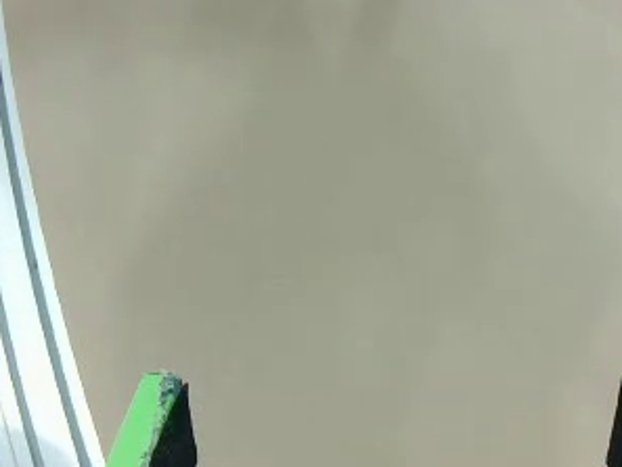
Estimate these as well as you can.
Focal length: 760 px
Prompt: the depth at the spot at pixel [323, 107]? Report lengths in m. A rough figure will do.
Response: Somewhere near 0.37 m.

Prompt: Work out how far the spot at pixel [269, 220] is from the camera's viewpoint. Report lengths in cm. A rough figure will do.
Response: Approximately 35 cm.

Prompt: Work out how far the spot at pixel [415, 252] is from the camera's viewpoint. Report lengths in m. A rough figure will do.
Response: Roughly 0.34 m.

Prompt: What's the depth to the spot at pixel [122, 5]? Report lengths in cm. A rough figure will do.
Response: Roughly 40 cm from the viewpoint.

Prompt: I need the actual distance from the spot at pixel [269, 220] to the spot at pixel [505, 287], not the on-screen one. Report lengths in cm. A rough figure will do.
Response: ~11 cm

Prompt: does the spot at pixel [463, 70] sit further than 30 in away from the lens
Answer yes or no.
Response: No.

